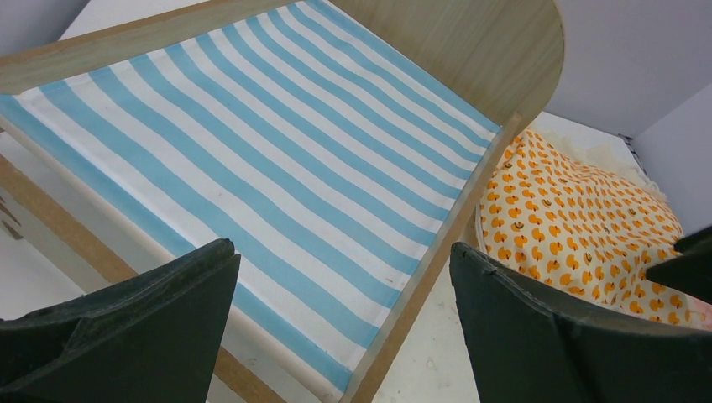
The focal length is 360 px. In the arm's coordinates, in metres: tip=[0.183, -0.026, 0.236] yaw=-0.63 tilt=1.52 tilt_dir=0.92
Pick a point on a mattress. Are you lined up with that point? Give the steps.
Mattress: at (268, 136)
Going straight down, the gripper lands at: (277, 335)
Error right in the picture ~ -0.033 m
Error up in the picture ~ 0.199 m
Picture right, in the arm's axes = (cos(yaw), sin(yaw)) = (cos(-0.63), sin(-0.63)) = (0.808, -0.589)
Picture up, in the arm's axes = (-sin(yaw), cos(yaw)) = (0.589, 0.808)
Move = error right * picture right + error up * picture up = -0.033 * (0.808, -0.589) + 0.199 * (0.589, 0.808) = (0.091, 0.180) m
Goal = tip + move = (0.183, -0.026) + (0.091, 0.180) = (0.274, 0.154) m
Length of the move = sqrt(0.091**2 + 0.180**2) = 0.202 m
Lined up (within 0.02 m)? 0.202 >= 0.02, so no
